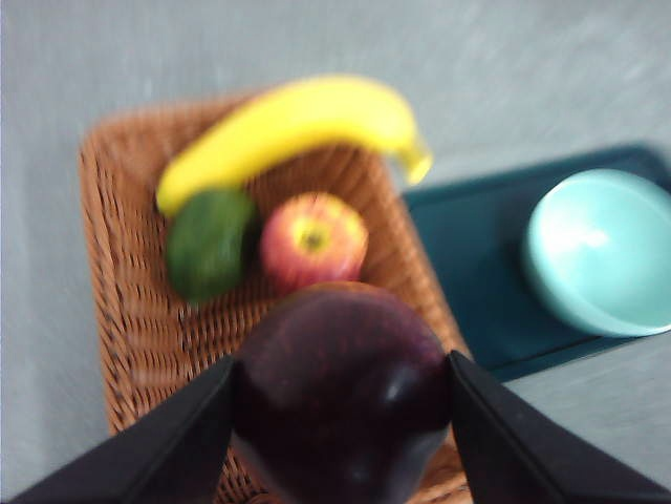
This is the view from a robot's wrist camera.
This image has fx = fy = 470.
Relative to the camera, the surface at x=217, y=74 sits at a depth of 17.2 inches.
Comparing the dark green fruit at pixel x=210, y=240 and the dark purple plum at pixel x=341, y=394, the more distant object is the dark green fruit.
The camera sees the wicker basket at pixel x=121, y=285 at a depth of 11.4 inches.
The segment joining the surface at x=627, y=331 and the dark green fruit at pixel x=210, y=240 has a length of 10.9 inches.
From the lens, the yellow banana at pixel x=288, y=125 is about 12.6 inches away.
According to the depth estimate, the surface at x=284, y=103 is 12.8 inches from the camera.
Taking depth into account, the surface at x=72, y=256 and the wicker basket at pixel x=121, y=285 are 3.6 inches apart.
